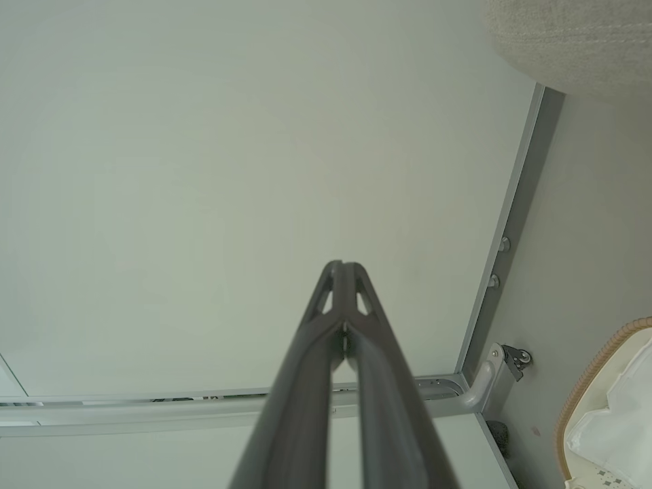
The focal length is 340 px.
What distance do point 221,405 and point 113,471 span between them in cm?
24.5

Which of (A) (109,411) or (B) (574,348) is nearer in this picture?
(B) (574,348)

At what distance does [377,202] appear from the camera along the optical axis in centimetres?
66.4

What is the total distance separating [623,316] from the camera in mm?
497

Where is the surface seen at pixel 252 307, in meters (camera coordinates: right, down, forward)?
(-0.168, 0.144, 0.768)

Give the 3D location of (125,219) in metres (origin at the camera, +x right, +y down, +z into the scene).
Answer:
(-0.385, -0.049, 0.644)

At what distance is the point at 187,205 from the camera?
0.642m

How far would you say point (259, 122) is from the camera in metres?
0.580

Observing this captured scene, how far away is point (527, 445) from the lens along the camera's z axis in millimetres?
728

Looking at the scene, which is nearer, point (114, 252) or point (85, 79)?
point (85, 79)

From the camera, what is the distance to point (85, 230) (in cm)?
64.8

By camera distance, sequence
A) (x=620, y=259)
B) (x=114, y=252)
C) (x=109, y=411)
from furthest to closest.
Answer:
(x=109, y=411) → (x=114, y=252) → (x=620, y=259)

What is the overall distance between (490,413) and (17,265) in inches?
45.85

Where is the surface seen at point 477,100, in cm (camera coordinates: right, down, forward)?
(27.0, -25.6, 58.2)

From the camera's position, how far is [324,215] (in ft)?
2.204

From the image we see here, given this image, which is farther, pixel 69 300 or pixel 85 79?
pixel 69 300

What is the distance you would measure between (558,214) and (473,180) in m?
0.174

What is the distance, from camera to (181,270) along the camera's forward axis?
0.707 m

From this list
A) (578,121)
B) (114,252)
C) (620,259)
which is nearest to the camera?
(620,259)

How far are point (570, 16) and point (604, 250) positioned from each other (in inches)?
19.00

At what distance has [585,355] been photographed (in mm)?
572

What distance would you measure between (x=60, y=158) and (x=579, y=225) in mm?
934

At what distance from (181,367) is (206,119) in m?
0.612
